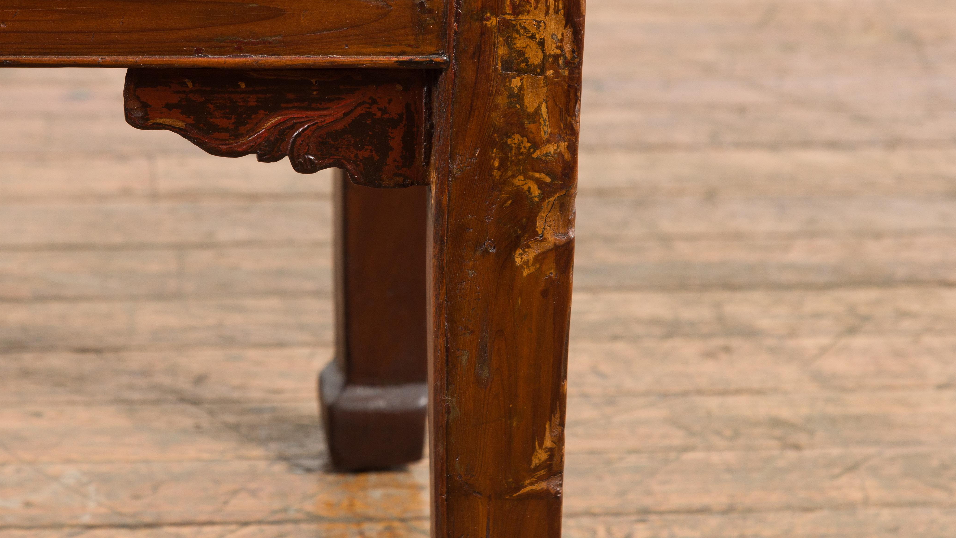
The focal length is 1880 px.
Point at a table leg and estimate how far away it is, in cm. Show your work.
Location: (376, 329)
Endpoints: (372, 468), (382, 189)
Apparent size = sqrt((382 - 372)**2 + (468 - 189)**2) = 279 px
Physical size ~ 18.8 cm
Distance = focal length * physical size / apparent size = 1880 * 18.8 / 279 = 126.7 cm
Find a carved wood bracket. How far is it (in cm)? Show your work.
Location: (295, 116)
Endpoints: (125, 96), (427, 132)
Apparent size = sqrt((427 - 125)**2 + (132 - 96)**2) = 304 px
Physical size ~ 13.7 cm
Distance = focal length * physical size / apparent size = 1880 * 13.7 / 304 = 84.7 cm
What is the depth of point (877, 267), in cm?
168.0
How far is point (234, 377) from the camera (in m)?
1.445
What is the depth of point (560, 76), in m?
0.821
